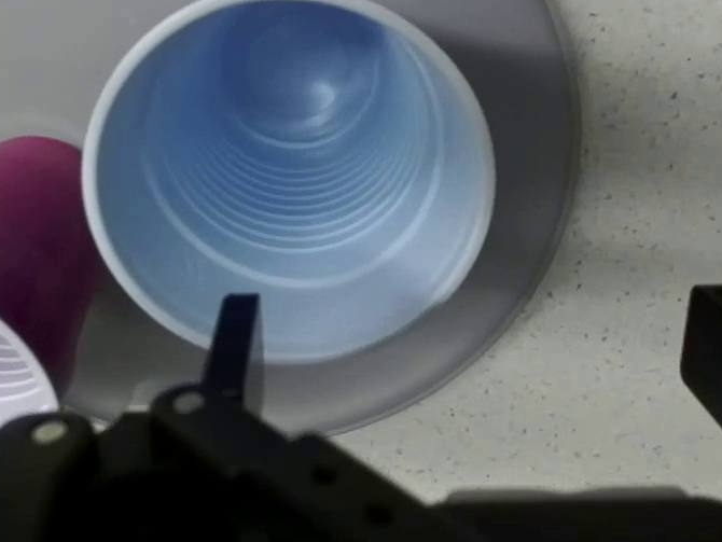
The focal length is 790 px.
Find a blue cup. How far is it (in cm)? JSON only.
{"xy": [292, 167], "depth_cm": 28.0}
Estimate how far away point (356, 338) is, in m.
0.199
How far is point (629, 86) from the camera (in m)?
0.293
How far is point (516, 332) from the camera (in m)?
0.347
